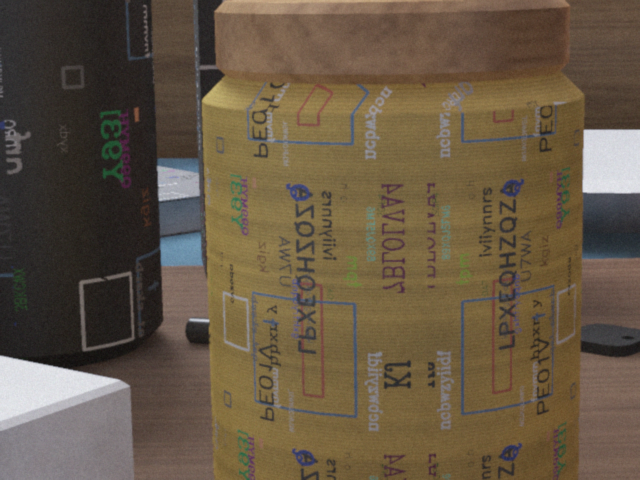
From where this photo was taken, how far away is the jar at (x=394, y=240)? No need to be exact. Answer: 0.27 meters
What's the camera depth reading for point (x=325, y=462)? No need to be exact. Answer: 0.28 meters
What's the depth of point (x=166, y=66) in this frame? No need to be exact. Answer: 0.91 meters
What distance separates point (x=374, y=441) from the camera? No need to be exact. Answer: 0.27 meters
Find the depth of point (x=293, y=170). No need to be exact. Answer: 0.27 meters
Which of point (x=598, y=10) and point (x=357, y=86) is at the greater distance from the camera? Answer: Point (x=598, y=10)
